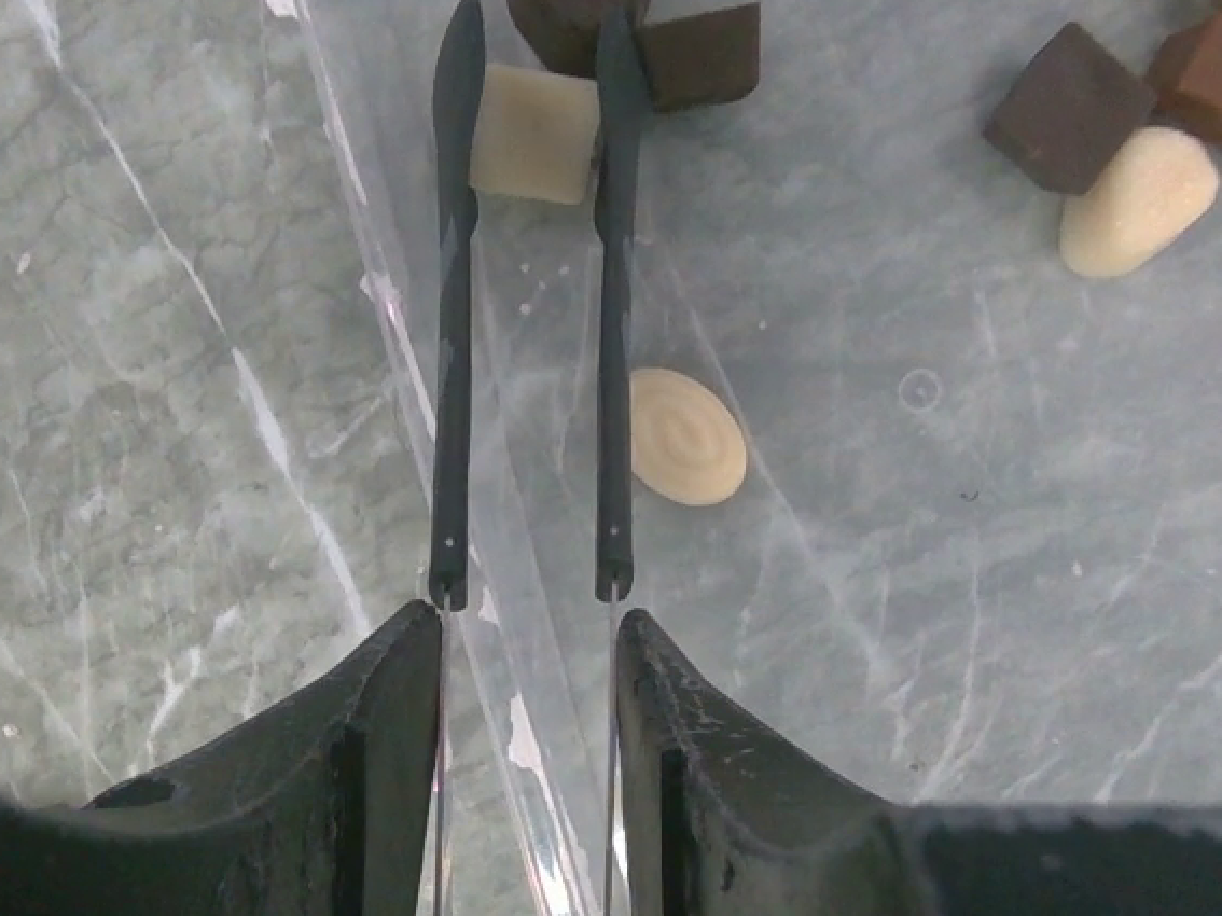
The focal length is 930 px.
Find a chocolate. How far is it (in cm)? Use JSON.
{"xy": [1076, 106], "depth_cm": 20.4}
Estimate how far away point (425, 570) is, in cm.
23.8
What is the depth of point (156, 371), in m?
0.232
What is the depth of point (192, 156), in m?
0.224
